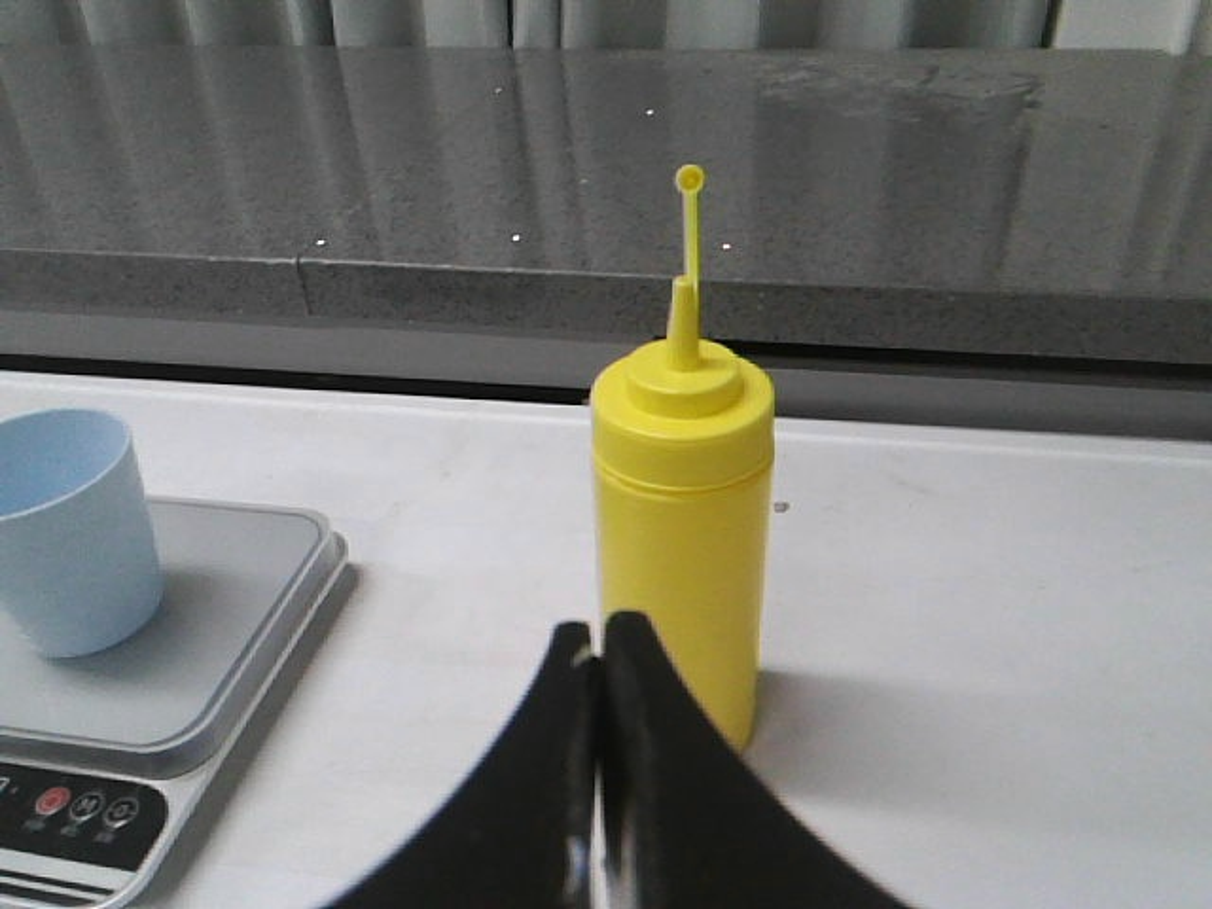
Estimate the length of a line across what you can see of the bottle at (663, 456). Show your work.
Real size ≈ 5.9 cm
Edge pixels: (593, 456), (773, 456)
Apparent size = 773 - 593 = 180 px
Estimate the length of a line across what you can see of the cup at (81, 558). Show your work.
Real size ≈ 10.2 cm
Edge pixels: (81, 409), (81, 654)
Apparent size = 654 - 409 = 245 px
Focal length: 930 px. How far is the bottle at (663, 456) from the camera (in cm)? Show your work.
Distance = focal length × real size / apparent size = 930 × 5.9 / 180 = 30.5 cm
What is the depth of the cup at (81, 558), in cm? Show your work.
Distance = focal length × real size / apparent size = 930 × 10.2 / 245 = 38.7 cm
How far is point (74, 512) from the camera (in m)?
0.350
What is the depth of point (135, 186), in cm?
69.5
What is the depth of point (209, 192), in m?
0.685
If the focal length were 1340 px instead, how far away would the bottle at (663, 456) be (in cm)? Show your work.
Distance = focal length × real size / apparent size = 1340 × 5.9 / 180 = 43.9 cm
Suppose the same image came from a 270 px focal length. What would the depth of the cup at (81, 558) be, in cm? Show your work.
Distance = focal length × real size / apparent size = 270 × 10.2 / 245 = 11.2 cm
